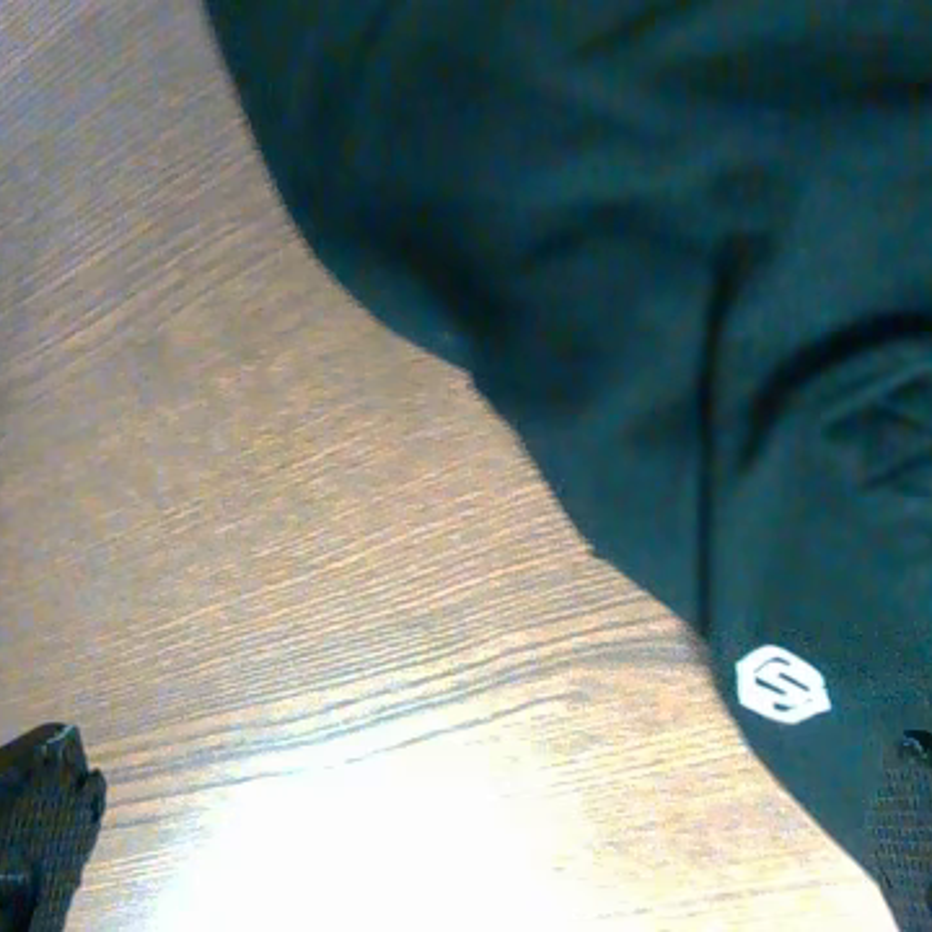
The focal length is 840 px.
- Forward gap along the gripper's axis between gripper tips and the white logo? No need to be exact.
- about 11 cm
- Forward gap along the gripper's axis between gripper tips and the black shirt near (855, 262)? No need to be exact.
- about 13 cm
- Must the jaws be moved left so they line up with the white logo? Write 1 for yes and 0 for no.
- 0
- Looking at the image, how far left or right of the fingertips is the black shirt? No need to be exact.
- 9 cm to the right
